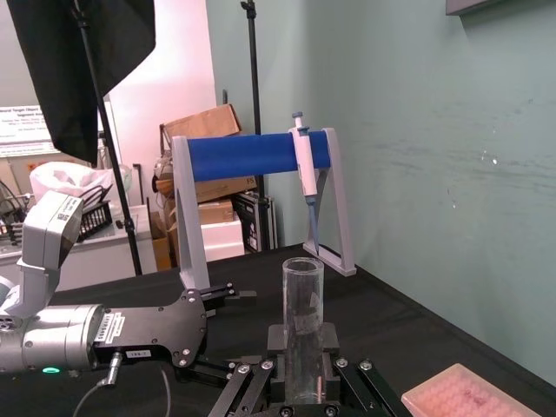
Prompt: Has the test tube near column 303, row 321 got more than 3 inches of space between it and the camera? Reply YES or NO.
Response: YES

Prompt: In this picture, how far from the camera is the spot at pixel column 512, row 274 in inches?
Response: 27.3 inches

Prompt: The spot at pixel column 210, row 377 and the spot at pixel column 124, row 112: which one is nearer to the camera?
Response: the spot at pixel column 210, row 377

